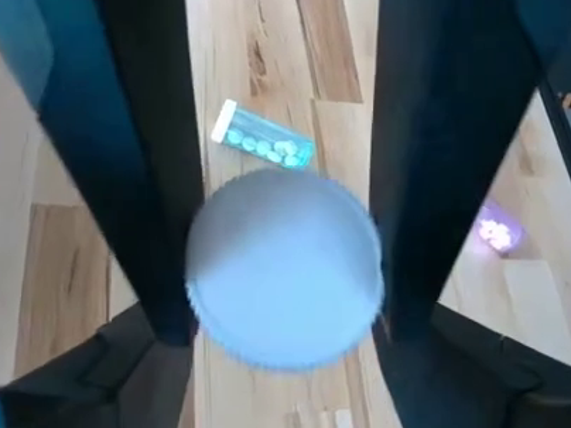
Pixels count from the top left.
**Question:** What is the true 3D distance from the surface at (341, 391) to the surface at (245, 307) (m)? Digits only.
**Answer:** 0.206

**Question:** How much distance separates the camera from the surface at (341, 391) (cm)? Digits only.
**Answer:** 25.8

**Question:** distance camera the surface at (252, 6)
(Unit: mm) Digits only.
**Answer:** 349

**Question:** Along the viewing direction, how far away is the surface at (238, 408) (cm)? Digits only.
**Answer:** 23.6

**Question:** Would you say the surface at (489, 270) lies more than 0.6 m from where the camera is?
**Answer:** no

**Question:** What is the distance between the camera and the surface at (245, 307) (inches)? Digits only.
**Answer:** 2.9

